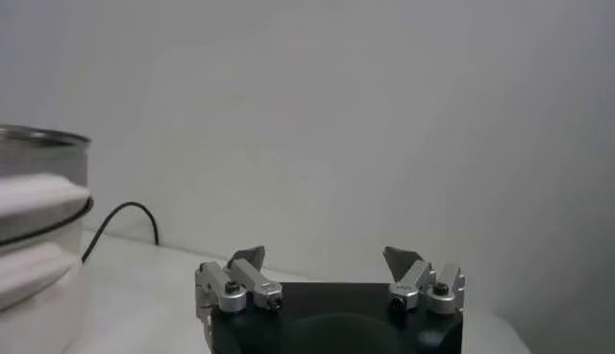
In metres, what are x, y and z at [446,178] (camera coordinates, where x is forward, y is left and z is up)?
(0.481, -0.207, 0.000)

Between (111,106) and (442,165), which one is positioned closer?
(442,165)

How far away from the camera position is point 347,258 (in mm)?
532

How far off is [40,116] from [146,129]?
25.7 centimetres

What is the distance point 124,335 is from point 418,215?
427mm

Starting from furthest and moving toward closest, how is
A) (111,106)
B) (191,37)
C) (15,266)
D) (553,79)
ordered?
1. (111,106)
2. (191,37)
3. (553,79)
4. (15,266)

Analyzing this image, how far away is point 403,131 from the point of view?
0.484 m

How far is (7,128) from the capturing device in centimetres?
39.0

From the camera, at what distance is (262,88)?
521mm

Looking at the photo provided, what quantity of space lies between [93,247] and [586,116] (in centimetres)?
81.6

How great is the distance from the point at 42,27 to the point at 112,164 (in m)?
0.299

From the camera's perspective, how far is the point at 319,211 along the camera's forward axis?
1.740 feet

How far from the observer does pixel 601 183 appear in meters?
0.441

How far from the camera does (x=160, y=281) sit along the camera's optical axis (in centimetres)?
48.3

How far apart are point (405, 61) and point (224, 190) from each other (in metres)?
0.367

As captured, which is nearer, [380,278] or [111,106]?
[380,278]

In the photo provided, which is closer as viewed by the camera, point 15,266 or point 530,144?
point 15,266

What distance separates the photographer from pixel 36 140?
0.376 metres

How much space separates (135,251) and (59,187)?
36.9 centimetres

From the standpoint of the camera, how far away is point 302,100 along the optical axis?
50.9 cm

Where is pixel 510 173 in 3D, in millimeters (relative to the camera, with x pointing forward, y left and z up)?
(462, -295, 7)

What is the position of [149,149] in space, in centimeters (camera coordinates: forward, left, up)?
(58.7, 30.3, 5.4)

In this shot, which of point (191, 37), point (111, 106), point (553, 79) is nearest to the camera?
point (553, 79)
